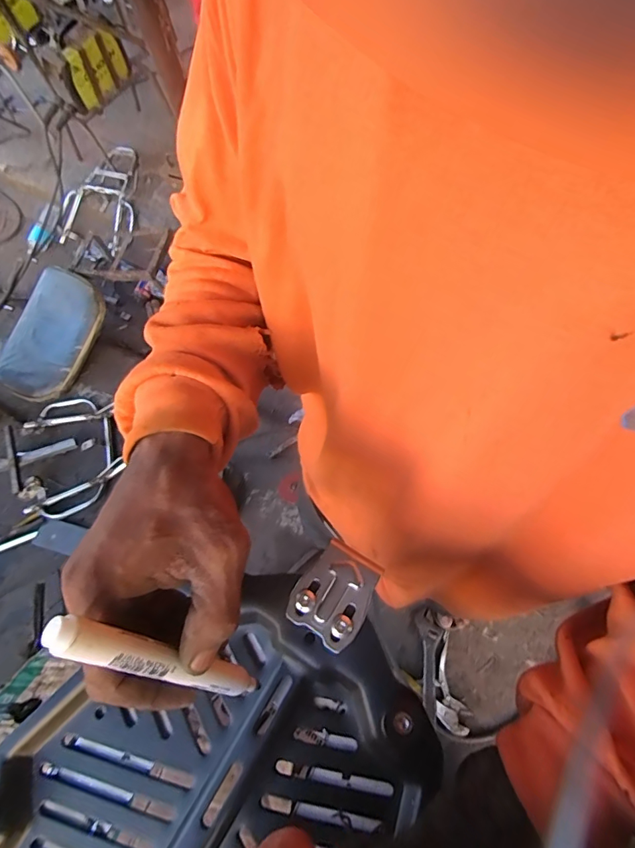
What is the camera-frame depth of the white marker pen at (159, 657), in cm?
20.4
